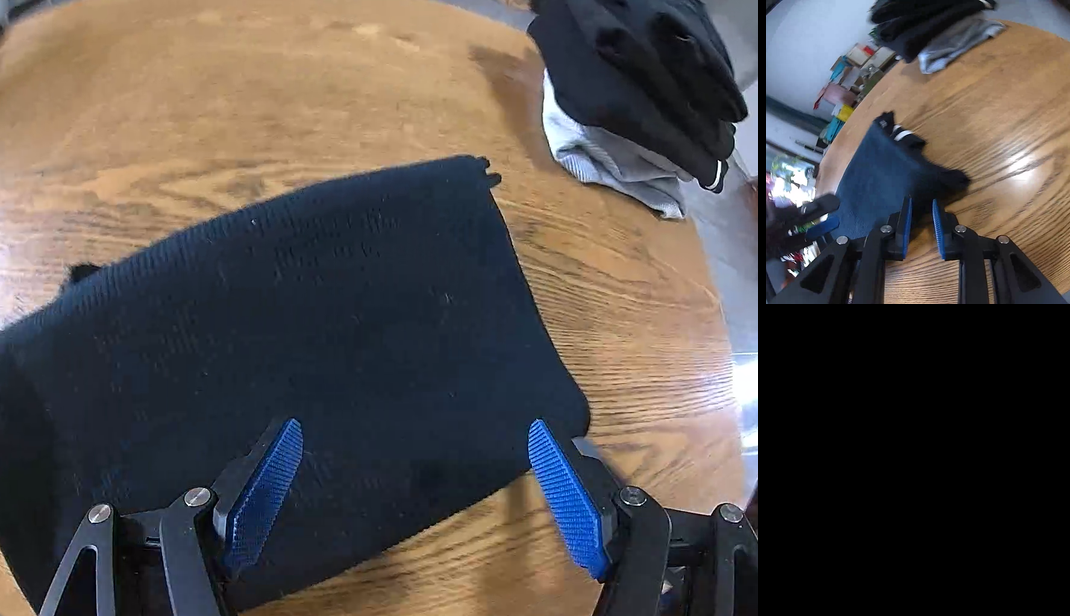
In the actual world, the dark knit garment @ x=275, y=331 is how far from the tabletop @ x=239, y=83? Around 225 millimetres, point to point.
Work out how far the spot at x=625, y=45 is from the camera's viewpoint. Close to 175 millimetres.
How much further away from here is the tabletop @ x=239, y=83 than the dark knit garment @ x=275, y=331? The tabletop @ x=239, y=83 sits 84 millimetres further back.
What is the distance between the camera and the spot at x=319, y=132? Around 246 millimetres.
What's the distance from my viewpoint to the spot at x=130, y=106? The camera is 223 millimetres from the spot at x=130, y=106.
